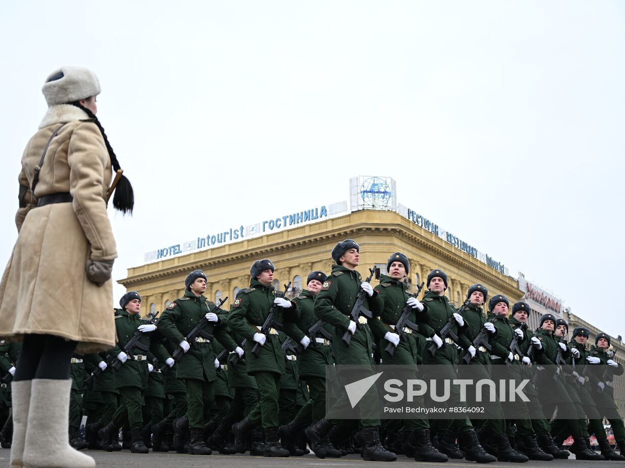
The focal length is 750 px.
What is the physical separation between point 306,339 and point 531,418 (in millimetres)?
3317

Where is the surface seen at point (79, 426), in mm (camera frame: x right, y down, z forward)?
(-4020, 3322, 12874)

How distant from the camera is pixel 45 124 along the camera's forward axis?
459cm

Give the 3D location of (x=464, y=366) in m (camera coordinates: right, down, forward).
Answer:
(2.00, 1.75, 9.90)

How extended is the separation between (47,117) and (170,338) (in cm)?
639

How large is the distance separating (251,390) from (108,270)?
20.4 feet

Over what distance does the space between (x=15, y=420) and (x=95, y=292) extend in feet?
2.69

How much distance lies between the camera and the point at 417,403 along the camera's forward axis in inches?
333

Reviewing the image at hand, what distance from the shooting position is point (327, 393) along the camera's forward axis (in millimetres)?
9012

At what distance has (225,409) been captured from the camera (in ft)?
35.2

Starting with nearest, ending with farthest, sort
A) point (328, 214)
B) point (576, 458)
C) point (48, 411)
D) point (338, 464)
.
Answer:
point (48, 411) → point (338, 464) → point (576, 458) → point (328, 214)

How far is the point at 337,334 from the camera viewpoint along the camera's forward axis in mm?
8201

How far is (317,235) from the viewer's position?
54.1 meters

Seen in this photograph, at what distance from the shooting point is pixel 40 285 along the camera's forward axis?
405 cm

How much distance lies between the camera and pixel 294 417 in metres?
10.6

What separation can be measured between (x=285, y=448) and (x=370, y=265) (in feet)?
137

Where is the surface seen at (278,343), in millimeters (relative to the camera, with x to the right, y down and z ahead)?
(-438, 1419, 9658)

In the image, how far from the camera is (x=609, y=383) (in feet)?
52.1

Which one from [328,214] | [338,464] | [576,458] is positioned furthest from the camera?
[328,214]

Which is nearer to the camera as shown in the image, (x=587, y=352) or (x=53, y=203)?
(x=53, y=203)

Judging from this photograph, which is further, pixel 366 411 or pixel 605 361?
pixel 605 361

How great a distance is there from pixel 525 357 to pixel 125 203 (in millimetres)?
8187

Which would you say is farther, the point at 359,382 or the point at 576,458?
the point at 576,458
